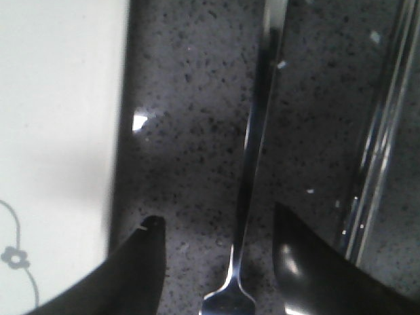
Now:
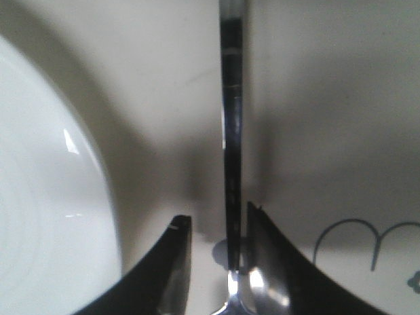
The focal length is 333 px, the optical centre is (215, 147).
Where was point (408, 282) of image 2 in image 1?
[2, 258]
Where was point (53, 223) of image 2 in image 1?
out of view
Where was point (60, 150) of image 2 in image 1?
out of view
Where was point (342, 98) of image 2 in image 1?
out of view
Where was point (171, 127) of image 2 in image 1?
out of view
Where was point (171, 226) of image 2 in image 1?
on the gripper
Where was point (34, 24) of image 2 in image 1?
out of view
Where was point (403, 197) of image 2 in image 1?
out of view
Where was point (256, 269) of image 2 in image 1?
on the gripper
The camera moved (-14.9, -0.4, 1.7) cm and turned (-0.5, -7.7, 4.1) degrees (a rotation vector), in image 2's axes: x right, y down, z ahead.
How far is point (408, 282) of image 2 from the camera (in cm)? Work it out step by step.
Same point in image 1: (2, 258)
Lens distortion: small
With the camera's turn undone = (2, 258) rotated by (0.5, 7.7, -4.1) degrees = (68, 259)
Disparity in x = 68 - 408 = -340 px
Pixels from centre = 68 - 215 = -147 px
Depth = (focal length * move right - pixels from centre * move ahead) / disparity = (333 * (-14.9) - (-147) * 1.7) / (-340) = (-4961.7 - (-249.9)) / (-340) = -4711.8 / (-340) = 13.9 cm
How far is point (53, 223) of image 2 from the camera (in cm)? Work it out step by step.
Same point in image 1: out of view, so can't triangulate
Depth by eye: about 13.7 cm
